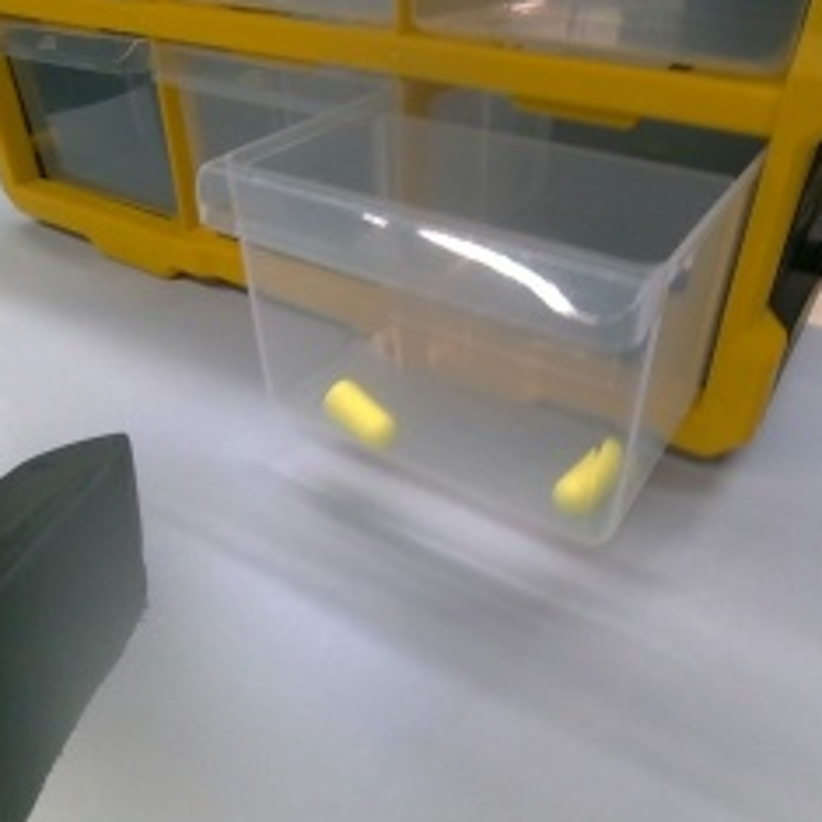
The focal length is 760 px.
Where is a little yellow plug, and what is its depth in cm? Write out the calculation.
Location: (351, 404)
Edges: (329, 389), (392, 440)
Span in the image = sqrt((392 - 329)**2 + (440 - 389)**2) = 81 px
True span ~ 2.3 cm
Distance = focal length * true span / span in the image = 760 * 2.3 / 81 = 21.6 cm
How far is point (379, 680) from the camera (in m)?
0.190
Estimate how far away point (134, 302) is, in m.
0.345
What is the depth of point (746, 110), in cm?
19.3
